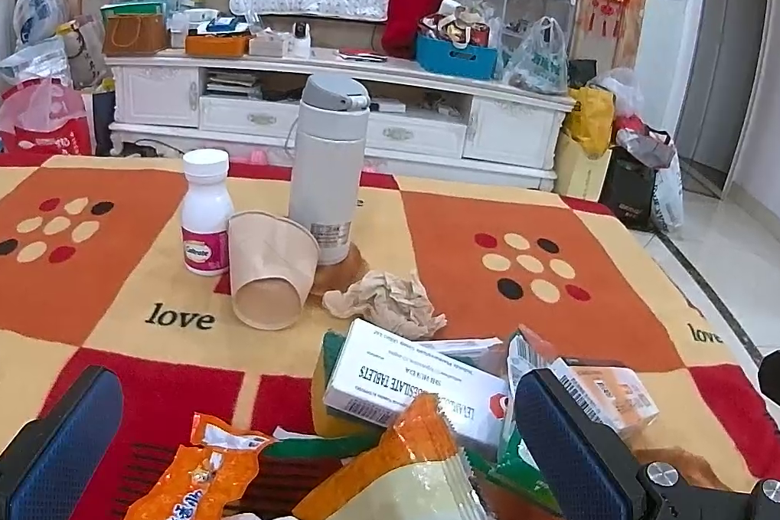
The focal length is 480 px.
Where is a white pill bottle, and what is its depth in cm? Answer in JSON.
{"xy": [207, 220], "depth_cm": 41.5}
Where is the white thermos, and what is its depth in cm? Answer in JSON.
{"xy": [325, 166], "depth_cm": 41.8}
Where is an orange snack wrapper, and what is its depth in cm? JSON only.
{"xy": [165, 510], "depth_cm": 21.2}
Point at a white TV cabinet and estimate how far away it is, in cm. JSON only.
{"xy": [419, 134], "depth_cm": 180.7}
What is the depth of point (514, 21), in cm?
164.7
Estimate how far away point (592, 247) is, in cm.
54.5
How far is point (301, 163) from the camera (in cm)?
43.0
